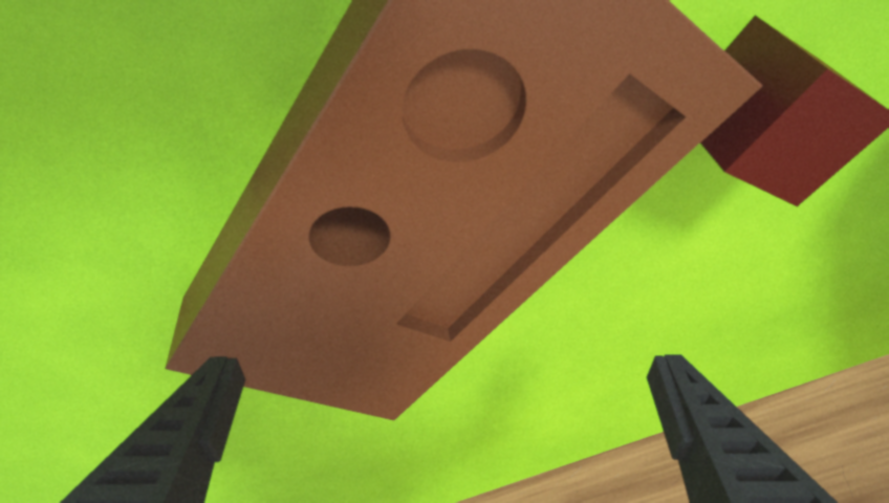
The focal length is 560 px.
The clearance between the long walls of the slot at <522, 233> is 1.8 cm.
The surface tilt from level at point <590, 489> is 90 degrees.
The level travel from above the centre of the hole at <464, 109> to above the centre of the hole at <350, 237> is 3.9 cm.
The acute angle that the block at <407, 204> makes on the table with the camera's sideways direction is 54 degrees.
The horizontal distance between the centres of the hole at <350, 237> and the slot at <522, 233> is 3.9 cm.
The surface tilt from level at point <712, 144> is 90 degrees.
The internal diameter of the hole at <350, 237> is 1.8 cm.
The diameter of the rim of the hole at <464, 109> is 2.4 cm.
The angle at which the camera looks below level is 45 degrees.
